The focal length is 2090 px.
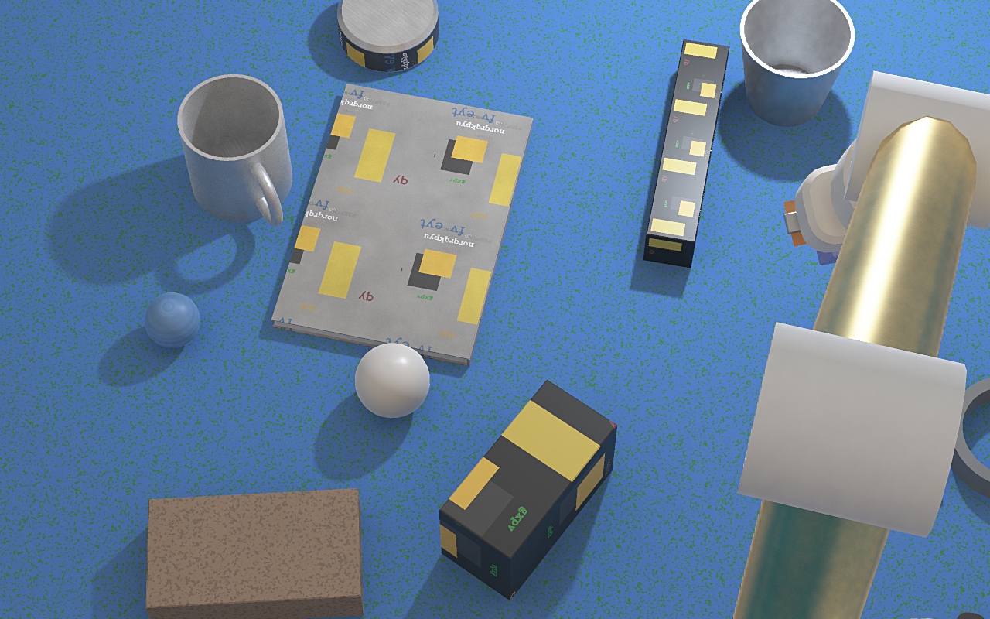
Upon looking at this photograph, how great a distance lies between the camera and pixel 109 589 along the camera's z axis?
152.9 cm

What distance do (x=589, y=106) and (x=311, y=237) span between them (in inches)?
10.35

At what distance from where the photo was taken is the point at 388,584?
1530 mm

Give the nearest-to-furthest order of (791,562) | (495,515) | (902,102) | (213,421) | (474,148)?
(791,562) < (902,102) < (495,515) < (213,421) < (474,148)

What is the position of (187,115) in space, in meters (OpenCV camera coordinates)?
(-0.242, -0.153, 1.650)

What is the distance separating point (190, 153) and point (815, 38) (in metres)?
0.521

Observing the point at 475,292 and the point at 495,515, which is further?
the point at 475,292

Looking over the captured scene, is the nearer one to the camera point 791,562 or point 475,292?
point 791,562

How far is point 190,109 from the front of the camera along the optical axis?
1.652 metres

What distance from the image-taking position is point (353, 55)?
1.752 metres

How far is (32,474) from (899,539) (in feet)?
2.130

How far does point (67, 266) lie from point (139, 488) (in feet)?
0.681

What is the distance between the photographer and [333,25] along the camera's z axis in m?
1.785

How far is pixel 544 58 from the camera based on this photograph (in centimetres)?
176.7

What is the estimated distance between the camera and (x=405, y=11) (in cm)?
174.8

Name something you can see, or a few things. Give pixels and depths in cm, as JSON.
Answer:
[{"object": "can", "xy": [388, 32], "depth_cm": 173.7}, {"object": "ball", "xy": [172, 319], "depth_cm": 159.5}]

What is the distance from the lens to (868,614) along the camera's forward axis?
1.518 metres

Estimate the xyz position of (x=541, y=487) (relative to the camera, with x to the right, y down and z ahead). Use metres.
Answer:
(0.033, 0.126, 1.483)
